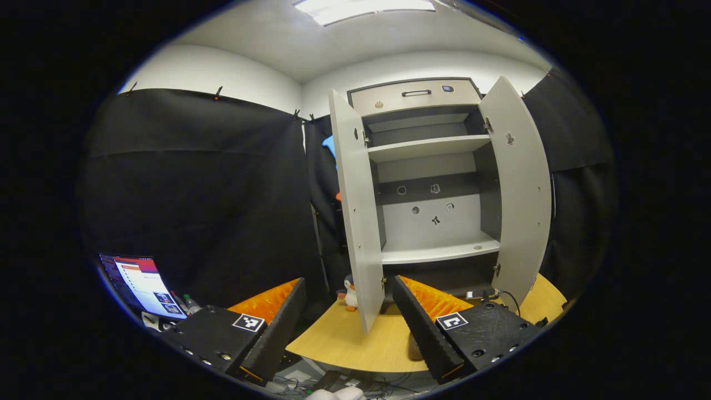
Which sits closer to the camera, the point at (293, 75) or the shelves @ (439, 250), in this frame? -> shelves @ (439, 250)
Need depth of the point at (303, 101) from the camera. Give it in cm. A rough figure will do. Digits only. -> 153
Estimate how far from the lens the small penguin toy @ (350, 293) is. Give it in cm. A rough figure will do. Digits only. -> 73
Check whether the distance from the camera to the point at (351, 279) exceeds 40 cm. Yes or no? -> Yes
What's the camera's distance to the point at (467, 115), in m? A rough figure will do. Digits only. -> 0.56
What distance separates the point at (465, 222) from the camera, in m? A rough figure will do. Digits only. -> 0.75
